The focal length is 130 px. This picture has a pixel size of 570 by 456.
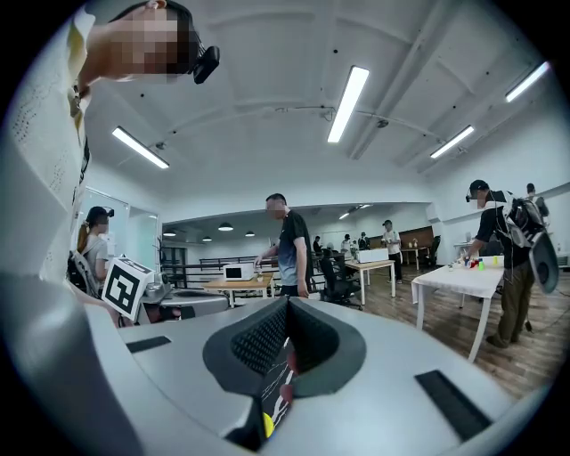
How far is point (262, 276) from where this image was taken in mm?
2086

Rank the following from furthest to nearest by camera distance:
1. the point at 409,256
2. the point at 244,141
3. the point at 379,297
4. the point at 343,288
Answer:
the point at 409,256 > the point at 244,141 > the point at 379,297 > the point at 343,288

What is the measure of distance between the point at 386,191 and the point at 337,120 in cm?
267.2

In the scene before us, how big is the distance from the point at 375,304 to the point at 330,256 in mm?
1424

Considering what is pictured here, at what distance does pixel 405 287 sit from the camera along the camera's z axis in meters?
2.568

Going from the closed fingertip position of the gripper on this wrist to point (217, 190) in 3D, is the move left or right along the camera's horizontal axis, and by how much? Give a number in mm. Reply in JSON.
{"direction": "left", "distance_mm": 1760}

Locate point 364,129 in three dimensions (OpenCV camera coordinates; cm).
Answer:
(168.4, -224.9, 230.8)

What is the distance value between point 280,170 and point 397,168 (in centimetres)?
364.6

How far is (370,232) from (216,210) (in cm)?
594.2

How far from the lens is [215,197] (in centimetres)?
304.3

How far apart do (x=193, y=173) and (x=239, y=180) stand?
143.0cm

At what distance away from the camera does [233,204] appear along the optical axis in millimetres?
3028

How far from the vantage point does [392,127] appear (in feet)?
7.073

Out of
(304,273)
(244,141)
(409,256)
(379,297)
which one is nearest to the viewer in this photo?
(304,273)

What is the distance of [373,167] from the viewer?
3.284 metres

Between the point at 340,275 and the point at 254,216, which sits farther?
the point at 254,216

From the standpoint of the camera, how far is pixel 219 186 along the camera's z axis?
3.075m

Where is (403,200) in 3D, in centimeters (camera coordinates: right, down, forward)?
(332.6, -89.0, 315.6)

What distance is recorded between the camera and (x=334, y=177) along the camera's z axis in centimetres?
320.0

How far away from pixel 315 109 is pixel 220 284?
9.629 ft

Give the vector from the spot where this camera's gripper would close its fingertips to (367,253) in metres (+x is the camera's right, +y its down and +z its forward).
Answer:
(1.724, 0.425, 2.554)

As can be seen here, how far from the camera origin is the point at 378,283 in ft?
10.913

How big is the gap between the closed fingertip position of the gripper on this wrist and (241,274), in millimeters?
2230

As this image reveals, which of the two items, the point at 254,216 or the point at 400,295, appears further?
the point at 254,216

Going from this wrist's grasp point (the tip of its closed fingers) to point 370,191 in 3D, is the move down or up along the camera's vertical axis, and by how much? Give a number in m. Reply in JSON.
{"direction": "up", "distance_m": 1.130}

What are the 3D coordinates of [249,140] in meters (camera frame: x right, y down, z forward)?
(-0.927, -2.199, 2.811)
